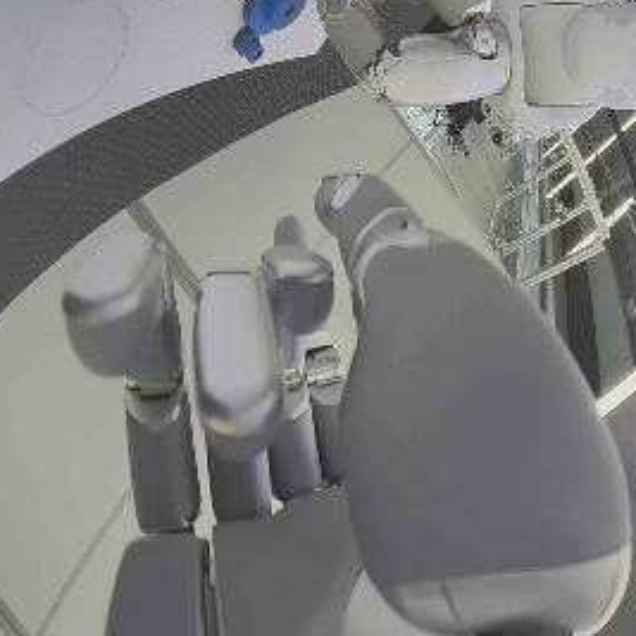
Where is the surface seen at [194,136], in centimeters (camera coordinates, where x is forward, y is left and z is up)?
(32.3, 14.2, 15.6)

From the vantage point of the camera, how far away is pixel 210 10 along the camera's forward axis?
7.17 inches

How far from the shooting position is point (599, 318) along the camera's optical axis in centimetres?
177.4

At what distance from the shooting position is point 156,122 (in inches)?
9.74

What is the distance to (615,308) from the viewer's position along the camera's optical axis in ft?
5.523

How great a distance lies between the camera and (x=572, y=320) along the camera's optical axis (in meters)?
1.927

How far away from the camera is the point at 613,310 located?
1.696 meters

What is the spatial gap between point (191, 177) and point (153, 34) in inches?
37.26

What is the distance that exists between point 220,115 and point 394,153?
89.1cm

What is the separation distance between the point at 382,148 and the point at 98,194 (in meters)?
1.004

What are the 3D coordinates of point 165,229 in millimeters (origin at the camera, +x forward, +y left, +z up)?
(1005, 514, 224)

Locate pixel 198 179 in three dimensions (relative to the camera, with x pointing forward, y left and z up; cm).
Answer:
(102.2, 41.3, 36.4)

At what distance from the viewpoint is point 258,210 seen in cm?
103.3

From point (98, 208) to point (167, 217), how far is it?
2.694 feet

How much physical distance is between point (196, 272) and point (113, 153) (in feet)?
2.717

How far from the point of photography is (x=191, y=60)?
0.703ft

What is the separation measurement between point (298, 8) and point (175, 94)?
0.387 feet

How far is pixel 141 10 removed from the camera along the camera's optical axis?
14.1 centimetres
